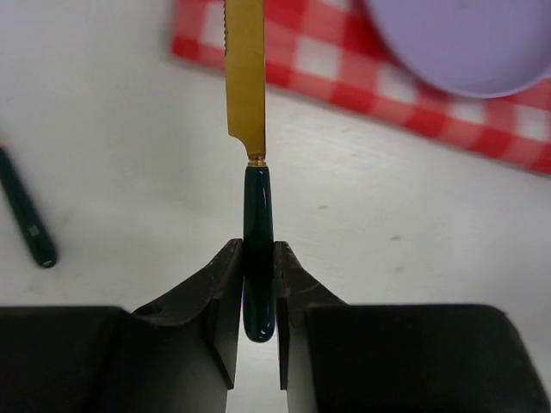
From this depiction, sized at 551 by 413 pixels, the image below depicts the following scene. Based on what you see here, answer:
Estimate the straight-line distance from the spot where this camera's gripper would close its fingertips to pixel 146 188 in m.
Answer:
0.127

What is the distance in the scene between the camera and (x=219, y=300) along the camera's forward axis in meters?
0.082

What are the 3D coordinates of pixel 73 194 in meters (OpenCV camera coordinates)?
(-0.138, -0.011, 0.226)

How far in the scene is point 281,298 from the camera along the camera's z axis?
0.273 feet

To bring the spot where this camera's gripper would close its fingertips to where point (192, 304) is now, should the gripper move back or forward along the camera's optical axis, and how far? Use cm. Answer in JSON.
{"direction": "back", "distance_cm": 7.0}

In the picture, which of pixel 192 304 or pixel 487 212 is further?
pixel 487 212

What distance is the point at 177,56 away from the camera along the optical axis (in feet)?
0.773

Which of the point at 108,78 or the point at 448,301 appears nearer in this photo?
the point at 108,78

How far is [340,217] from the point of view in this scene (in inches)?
10.76

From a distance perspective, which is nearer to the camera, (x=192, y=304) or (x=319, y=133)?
(x=192, y=304)

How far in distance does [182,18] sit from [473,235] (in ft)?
0.970

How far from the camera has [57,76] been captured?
219 mm

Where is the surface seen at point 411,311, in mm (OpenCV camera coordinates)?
(14, 10, 34)

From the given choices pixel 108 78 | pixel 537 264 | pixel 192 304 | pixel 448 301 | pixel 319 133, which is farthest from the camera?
pixel 537 264

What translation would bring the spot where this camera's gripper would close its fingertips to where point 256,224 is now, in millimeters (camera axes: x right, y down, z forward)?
(-3, -11, -12)

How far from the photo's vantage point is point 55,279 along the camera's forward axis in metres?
0.228

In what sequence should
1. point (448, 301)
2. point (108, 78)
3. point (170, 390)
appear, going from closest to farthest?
point (170, 390) < point (108, 78) < point (448, 301)

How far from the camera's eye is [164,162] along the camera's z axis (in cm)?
23.9

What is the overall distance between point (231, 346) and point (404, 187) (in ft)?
0.765

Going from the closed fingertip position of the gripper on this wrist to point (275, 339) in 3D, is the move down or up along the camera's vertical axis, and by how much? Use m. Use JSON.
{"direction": "down", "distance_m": 0.086}

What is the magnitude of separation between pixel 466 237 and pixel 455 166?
0.066 metres

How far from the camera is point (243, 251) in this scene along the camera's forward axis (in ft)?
0.458

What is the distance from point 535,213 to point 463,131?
0.128m

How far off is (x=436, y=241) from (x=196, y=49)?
24.7 cm

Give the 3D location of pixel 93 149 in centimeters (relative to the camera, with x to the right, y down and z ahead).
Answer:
(-12.5, -4.2, 22.7)

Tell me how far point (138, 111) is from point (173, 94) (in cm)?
2.7

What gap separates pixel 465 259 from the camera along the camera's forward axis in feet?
1.001
